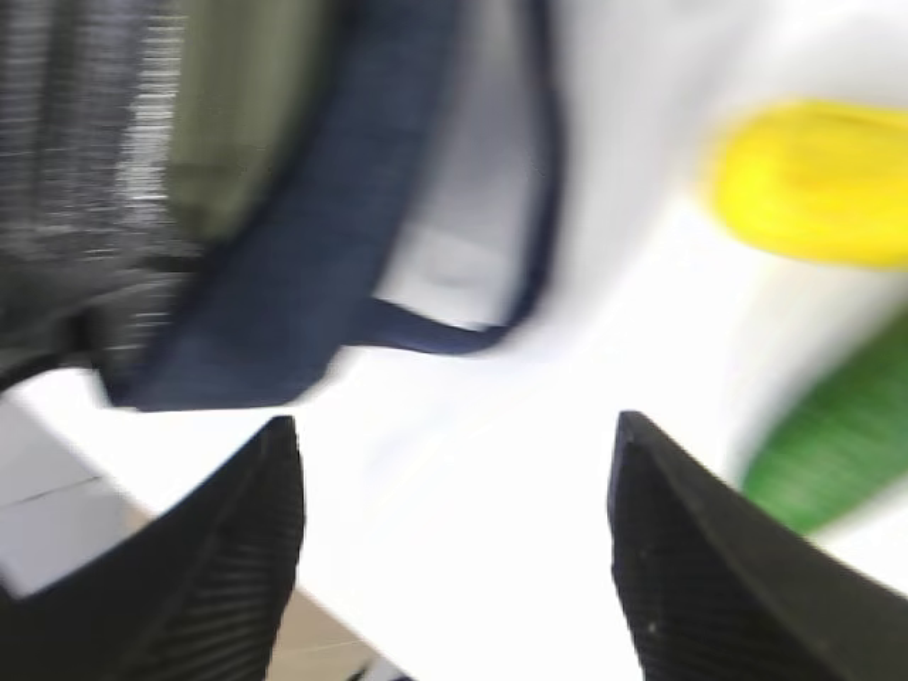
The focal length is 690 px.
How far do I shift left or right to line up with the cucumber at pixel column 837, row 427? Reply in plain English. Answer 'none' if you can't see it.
Should be 12.2 centimeters right.
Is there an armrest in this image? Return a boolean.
False
